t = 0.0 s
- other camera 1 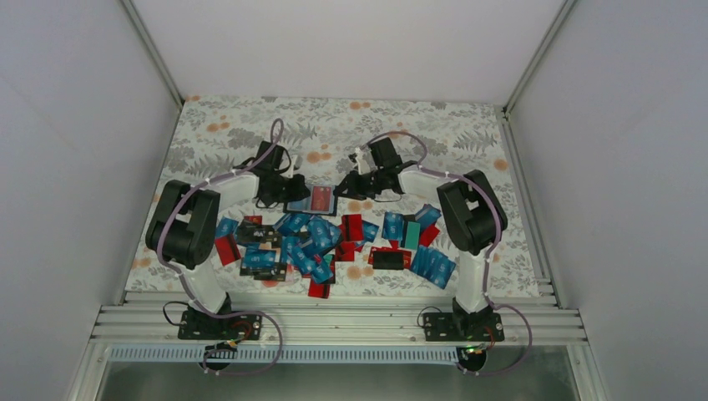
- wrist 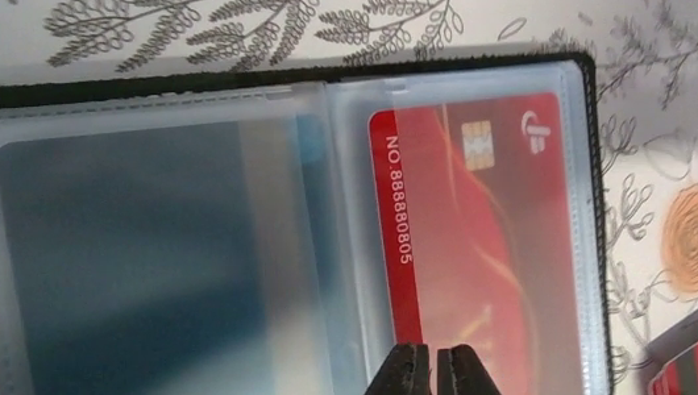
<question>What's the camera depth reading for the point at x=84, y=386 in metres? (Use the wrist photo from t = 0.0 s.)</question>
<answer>0.100</answer>
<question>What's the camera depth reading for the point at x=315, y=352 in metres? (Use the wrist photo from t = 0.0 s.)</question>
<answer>0.116</answer>
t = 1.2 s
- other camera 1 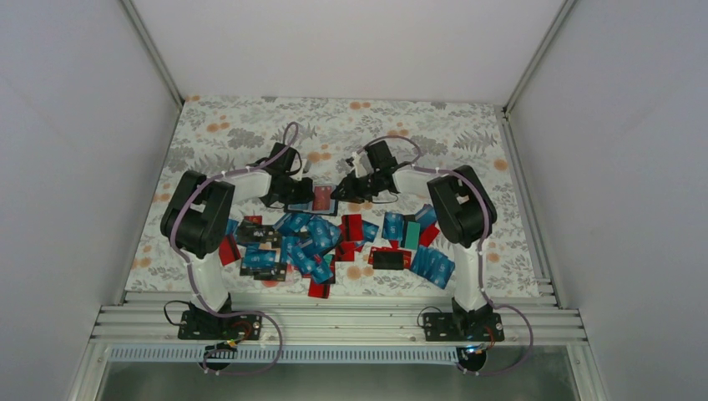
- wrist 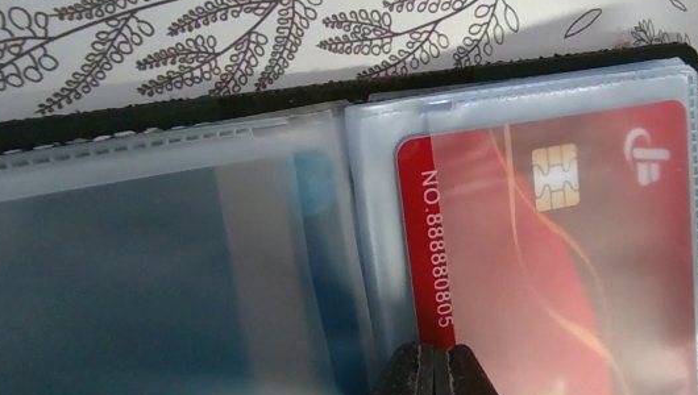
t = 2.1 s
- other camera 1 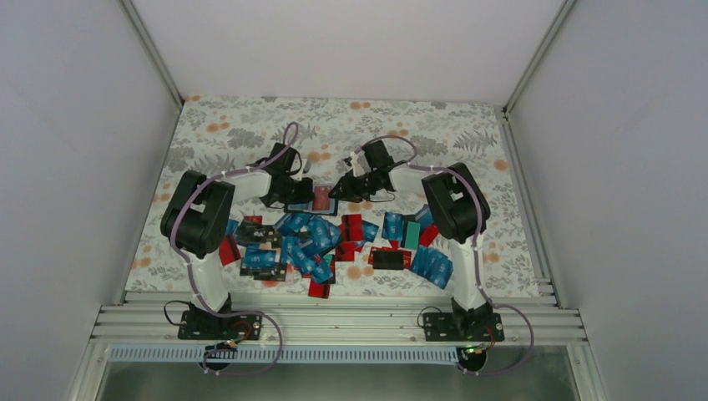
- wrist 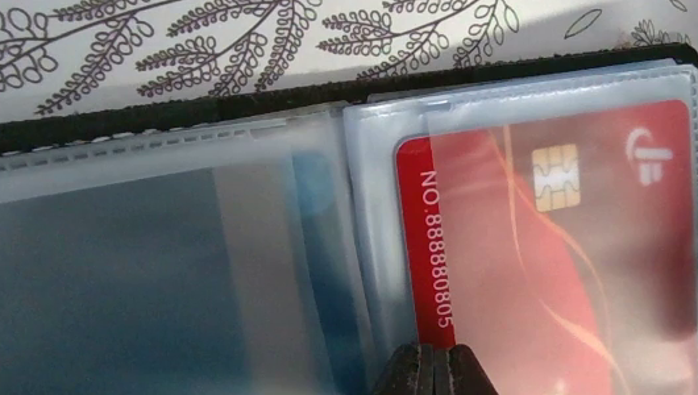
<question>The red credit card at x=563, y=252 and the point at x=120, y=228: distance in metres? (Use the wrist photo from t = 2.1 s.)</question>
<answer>0.068</answer>
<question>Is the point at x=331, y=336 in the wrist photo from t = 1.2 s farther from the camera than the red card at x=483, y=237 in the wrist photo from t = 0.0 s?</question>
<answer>Nope</answer>
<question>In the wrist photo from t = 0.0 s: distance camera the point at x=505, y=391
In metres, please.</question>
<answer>0.136</answer>
